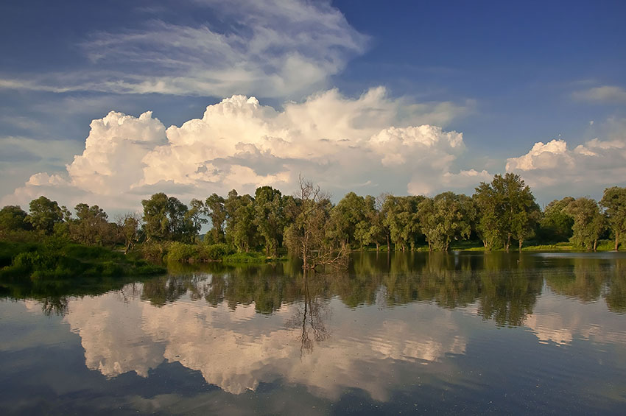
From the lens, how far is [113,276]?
41.1 m

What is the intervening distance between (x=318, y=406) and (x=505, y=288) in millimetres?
24298

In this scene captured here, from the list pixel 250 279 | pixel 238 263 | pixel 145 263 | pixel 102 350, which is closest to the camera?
pixel 102 350

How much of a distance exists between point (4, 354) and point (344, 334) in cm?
1233

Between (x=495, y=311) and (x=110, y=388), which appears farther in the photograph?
(x=495, y=311)

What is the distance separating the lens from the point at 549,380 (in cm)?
1207

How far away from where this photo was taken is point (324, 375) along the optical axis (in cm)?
1252

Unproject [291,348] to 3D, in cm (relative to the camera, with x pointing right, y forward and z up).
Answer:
(-79, 1562, -510)

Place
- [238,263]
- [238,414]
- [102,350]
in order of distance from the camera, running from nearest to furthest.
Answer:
[238,414], [102,350], [238,263]

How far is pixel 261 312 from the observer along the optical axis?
2262 cm

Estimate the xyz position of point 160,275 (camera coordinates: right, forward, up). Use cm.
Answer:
(-1545, 4381, -688)

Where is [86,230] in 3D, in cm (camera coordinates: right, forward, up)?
(-4090, 7788, -412)

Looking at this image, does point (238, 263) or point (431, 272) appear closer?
point (431, 272)

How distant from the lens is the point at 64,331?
60.7ft

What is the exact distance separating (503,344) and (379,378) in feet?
20.6

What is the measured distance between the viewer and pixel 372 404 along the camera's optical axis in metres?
10.4

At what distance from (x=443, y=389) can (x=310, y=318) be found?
10.5 metres

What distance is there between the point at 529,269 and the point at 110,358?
42.9 metres

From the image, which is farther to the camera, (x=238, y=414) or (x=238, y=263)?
(x=238, y=263)

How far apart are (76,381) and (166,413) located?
13.4 ft

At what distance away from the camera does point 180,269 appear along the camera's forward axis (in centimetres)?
5231

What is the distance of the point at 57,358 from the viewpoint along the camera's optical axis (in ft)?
48.2

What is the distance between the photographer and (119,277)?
40344mm
